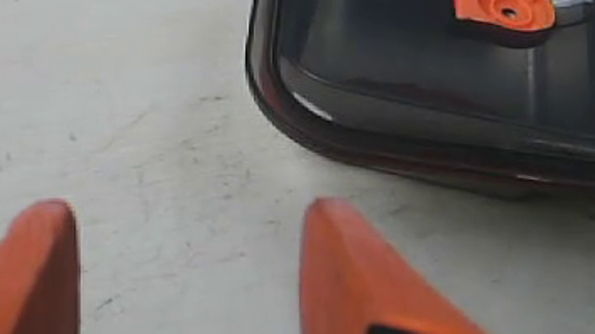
### How much lateral travel brings the tool tip in line with the orange valve at pixel (505, 2)?
5.9 inches to the right

### how far is the dark smoky lid at pixel (384, 41) in front of gripper along the direction its pointing
11.0 inches

### Does reaching the dark smoky lid at pixel (384, 41) mean moving the hand left or right?
Right

